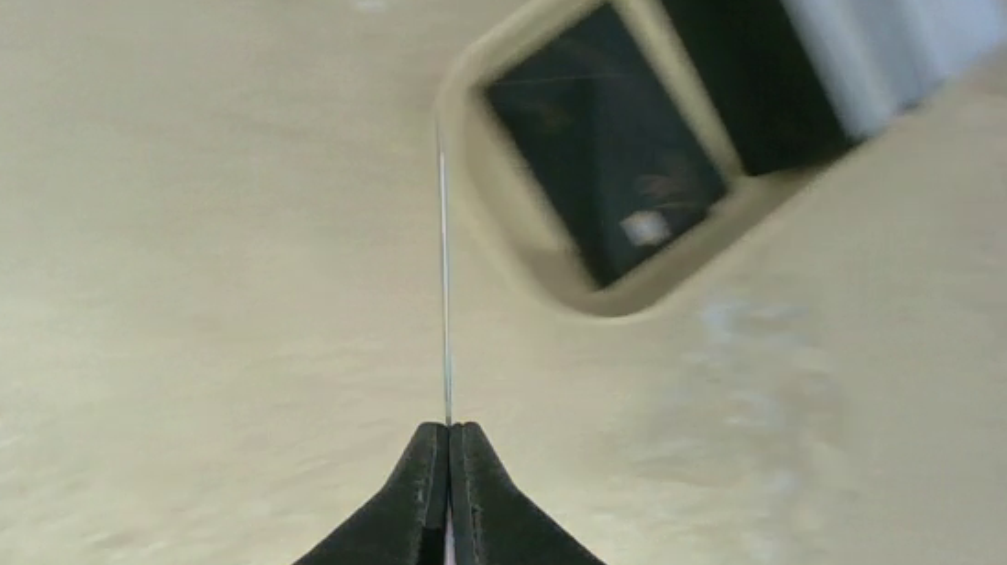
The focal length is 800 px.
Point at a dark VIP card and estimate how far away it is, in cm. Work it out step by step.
Pixel: (586, 109)
Edge pixels: (543, 49), (667, 243)
Apparent size = √((667 - 543)² + (243 - 49)²) = 230 px
Actual size ≈ 8.3 cm
Distance from the camera = focal length × actual size / apparent size = 800 × 8.3 / 230 = 28.9 cm
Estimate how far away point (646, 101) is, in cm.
28.7
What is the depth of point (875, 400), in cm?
32.1
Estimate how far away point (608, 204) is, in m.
0.29
